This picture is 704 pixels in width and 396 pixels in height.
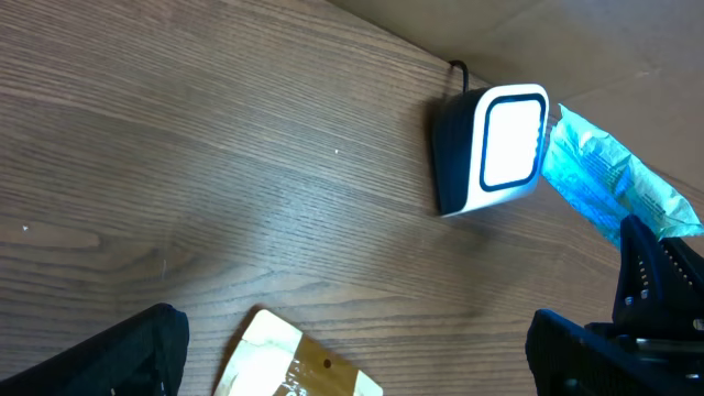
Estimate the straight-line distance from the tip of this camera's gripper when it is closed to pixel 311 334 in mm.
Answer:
249

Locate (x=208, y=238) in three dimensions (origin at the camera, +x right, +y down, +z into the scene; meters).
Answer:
(-0.119, 0.032, 0.292)

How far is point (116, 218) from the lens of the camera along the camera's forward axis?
0.876 feet

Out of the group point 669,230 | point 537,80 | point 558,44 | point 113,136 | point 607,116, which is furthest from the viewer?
point 607,116

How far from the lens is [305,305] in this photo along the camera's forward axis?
32.3 cm

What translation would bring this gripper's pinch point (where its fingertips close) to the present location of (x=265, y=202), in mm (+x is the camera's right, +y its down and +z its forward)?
(-75, -30, 215)

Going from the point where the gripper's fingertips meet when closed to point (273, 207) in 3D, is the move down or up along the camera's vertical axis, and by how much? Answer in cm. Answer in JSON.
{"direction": "up", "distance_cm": 2.6}

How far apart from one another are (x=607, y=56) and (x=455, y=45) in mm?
137

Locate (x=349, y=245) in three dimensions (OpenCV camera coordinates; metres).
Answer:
(-0.004, 0.044, 0.340)

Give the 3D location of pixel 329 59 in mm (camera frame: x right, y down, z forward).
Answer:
(-22, -131, 336)

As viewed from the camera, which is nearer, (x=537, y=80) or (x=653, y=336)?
(x=653, y=336)

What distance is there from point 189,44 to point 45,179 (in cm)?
14.6

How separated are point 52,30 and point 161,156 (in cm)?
11.3

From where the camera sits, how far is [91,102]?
0.263m

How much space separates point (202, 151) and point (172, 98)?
0.155 feet

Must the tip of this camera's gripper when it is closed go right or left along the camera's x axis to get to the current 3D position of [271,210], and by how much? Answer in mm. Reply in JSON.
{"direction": "left", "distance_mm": 71}

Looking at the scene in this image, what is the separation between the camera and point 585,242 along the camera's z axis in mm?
470

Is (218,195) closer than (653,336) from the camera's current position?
No

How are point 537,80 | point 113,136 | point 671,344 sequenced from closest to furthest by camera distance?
1. point 671,344
2. point 113,136
3. point 537,80

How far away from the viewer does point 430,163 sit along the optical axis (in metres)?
0.377

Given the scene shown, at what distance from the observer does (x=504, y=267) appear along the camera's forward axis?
1.359 ft

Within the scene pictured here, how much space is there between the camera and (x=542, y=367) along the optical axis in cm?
8.8

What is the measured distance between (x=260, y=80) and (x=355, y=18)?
118 millimetres

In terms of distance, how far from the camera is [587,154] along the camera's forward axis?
0.917 ft

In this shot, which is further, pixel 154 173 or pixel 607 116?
pixel 607 116

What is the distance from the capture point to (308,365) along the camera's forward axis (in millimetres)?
295

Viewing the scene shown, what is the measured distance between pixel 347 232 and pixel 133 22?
0.803 ft
